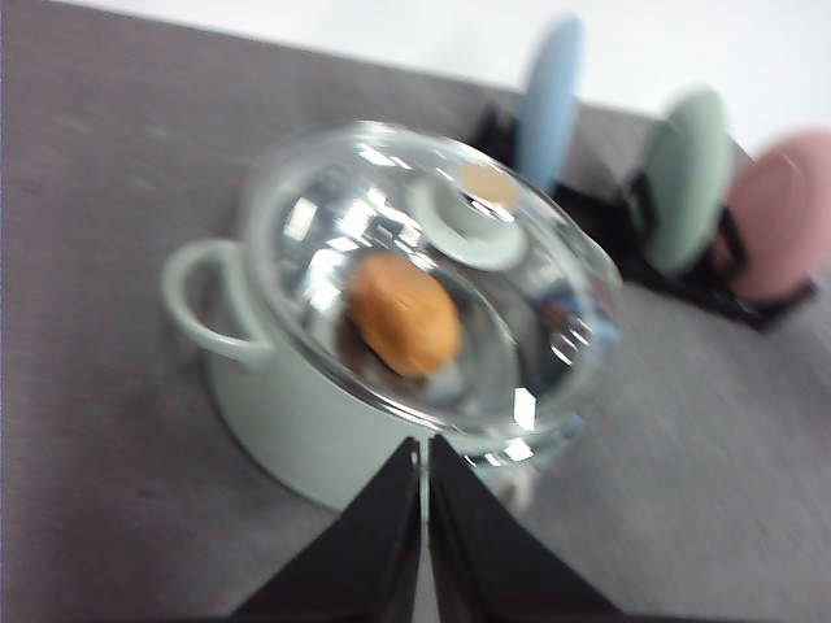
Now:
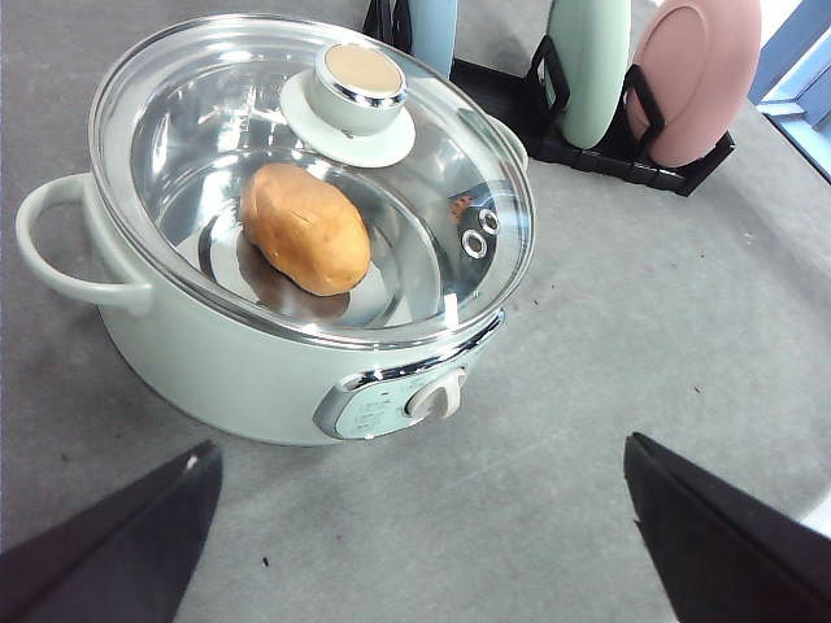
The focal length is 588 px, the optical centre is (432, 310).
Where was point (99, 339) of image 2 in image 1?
[197, 386]
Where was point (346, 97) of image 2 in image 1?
[468, 204]
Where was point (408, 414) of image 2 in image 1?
hidden
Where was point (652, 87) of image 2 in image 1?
[740, 228]
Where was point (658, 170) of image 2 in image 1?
[737, 303]
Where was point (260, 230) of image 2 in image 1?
[361, 308]
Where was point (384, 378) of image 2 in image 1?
hidden
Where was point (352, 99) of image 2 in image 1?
[473, 206]
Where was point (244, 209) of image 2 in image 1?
[351, 288]
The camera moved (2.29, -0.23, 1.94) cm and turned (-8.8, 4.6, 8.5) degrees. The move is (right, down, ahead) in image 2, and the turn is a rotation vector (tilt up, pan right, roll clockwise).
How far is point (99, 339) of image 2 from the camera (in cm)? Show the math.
In image 1: (197, 386)
Lens distortion: small
With the camera's turn undone = (197, 386) rotated by (8.8, -4.6, -8.5) degrees = (151, 335)
Shift in x = 151 - 99 = 52 px
Pixels from centre = 151 - 432 = -281 px
Depth = (focal length * move right - pixels from centre * move ahead) / shift = (588 * 2.29 - (-281) * 1.94) / 52 = (1346.52 - (-545.14)) / 52 = 1891.66 / 52 = 36.4 cm
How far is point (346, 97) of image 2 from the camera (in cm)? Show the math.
In image 1: (468, 204)
Lens distortion: small
With the camera's turn undone = (468, 204) rotated by (8.8, -4.6, -8.5) degrees = (398, 107)
Shift in x = 398 - 346 = 52 px
Pixels from centre = 398 - 432 = -34 px
Depth = (focal length * move right - pixels from centre * move ahead) / shift = (588 * 2.29 - (-34) * 1.94) / 52 = (1346.52 - (-65.96)) / 52 = 1412.48 / 52 = 27.2 cm
